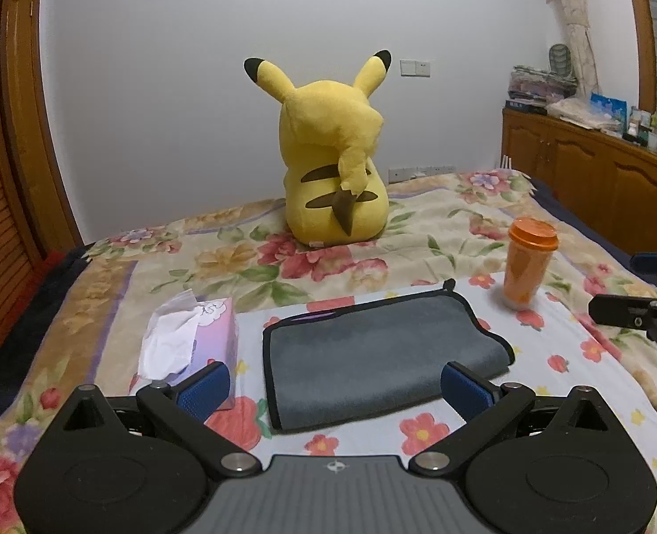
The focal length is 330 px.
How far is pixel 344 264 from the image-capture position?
2.142ft

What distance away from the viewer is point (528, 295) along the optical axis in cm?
44.0

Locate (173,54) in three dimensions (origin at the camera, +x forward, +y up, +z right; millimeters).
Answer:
(1198, 1029, -741)

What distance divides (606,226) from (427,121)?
42.47 inches

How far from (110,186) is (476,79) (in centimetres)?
209.9

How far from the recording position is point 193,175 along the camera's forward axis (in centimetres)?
153.2

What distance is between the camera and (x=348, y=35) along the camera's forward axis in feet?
4.360

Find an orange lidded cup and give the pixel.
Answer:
(529, 266)

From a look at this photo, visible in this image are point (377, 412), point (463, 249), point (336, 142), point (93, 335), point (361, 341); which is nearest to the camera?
point (377, 412)

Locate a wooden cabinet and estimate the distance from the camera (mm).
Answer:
(599, 178), 1055 mm

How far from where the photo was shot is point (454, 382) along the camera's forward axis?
0.394ft

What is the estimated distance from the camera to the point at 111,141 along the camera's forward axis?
132.5cm

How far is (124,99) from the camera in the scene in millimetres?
1238

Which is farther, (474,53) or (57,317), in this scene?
(474,53)

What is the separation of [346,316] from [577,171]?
1463mm

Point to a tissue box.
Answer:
(193, 341)

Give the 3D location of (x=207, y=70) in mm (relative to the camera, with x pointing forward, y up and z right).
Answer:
(1285, 944, -579)

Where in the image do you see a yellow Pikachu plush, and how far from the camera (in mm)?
[335, 160], 647 mm

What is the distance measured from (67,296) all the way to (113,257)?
18.8 cm

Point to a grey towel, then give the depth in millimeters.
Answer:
[374,359], 389 millimeters

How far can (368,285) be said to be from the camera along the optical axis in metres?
0.585

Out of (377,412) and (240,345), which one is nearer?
(377,412)
